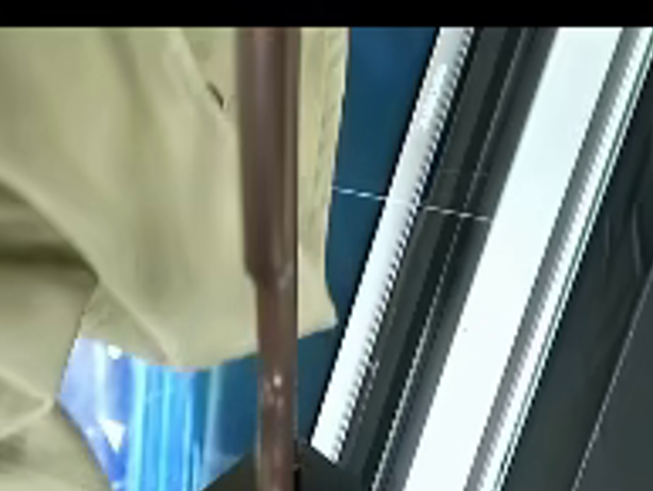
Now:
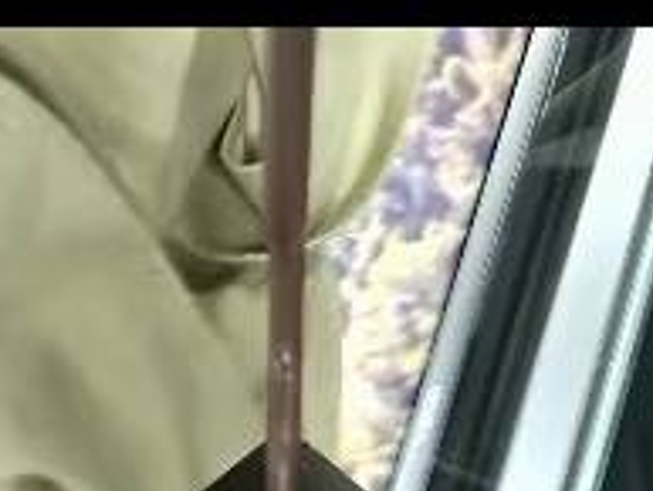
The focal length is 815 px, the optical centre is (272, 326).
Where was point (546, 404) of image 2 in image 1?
[564, 79]
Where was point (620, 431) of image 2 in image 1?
[644, 106]
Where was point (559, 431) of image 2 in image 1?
[577, 110]
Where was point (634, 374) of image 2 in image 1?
out of view
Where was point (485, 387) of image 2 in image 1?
[497, 61]
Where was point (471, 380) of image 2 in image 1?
[482, 53]
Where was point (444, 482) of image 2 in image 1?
[451, 169]
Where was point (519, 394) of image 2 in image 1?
[534, 68]
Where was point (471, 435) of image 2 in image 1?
[481, 116]
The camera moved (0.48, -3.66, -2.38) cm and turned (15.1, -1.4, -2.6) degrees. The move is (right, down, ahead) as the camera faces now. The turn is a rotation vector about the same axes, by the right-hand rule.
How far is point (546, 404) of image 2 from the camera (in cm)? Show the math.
Match in image 1: (564, 79)
Lens distortion: small
Without the rotation = (564, 79) rotated by (-15.1, 1.4, 2.6) degrees = (580, 313)
Shift in y = 313 - 404 = -91 px
Pixels from centre = 313 - 326 = -13 px
Depth = (focal length × move down - pixels from centre × move ahead) / shift = (815 × (-3.66) - (-13) × (-2.38)) / (-91) = (-2982.9 - 30.94) / (-91) = -3013.84 / (-91) = 33.1 cm
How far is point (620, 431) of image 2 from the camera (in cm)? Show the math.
Match in image 1: (644, 106)
Lens distortion: small
Without the rotation = (644, 106) rotated by (-15.1, 1.4, 2.6) degrees = (661, 342)
Shift in y = 342 - 431 = -89 px
Pixels from centre = 342 - 326 = 16 px
Depth = (focal length × move down - pixels from centre × move ahead) / shift = (815 × (-3.66) - 16 × (-2.38)) / (-89) = (-2982.9 - (-38.08)) / (-89) = -2944.82 / (-89) = 33.1 cm
